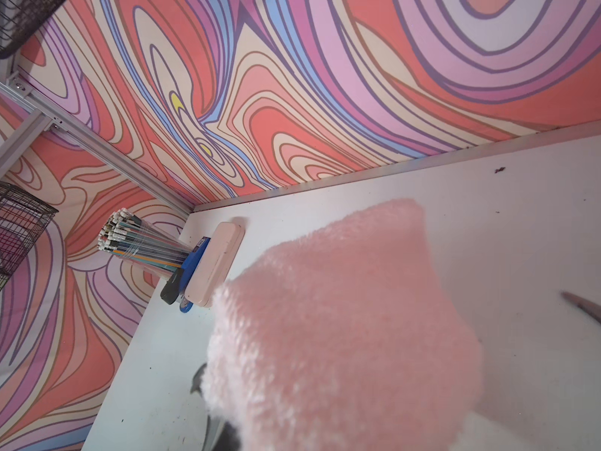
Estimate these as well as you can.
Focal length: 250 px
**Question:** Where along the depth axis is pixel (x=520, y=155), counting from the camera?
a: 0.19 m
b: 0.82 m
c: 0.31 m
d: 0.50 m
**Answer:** c

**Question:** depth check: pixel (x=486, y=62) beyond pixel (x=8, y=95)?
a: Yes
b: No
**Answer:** b

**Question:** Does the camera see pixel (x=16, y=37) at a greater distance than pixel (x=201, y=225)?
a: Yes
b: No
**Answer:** b

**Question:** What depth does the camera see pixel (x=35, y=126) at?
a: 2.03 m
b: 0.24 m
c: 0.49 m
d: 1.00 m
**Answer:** c

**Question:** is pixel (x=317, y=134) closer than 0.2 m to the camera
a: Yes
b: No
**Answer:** b

